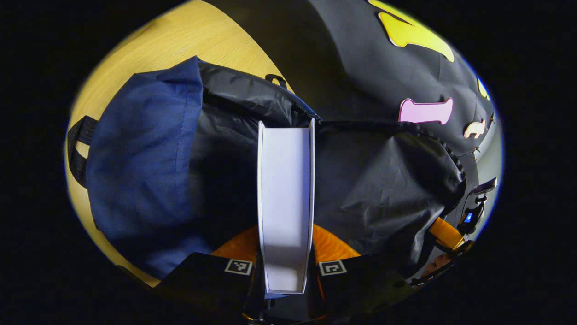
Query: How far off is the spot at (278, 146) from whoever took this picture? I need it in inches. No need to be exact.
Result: 4 inches
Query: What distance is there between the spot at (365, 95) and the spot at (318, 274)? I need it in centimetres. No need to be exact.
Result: 49 centimetres
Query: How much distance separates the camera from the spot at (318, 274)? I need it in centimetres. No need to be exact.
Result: 6 centimetres
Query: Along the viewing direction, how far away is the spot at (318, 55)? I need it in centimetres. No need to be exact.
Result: 27 centimetres
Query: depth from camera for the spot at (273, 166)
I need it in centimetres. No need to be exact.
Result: 10 centimetres
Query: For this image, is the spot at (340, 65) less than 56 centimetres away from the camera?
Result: yep
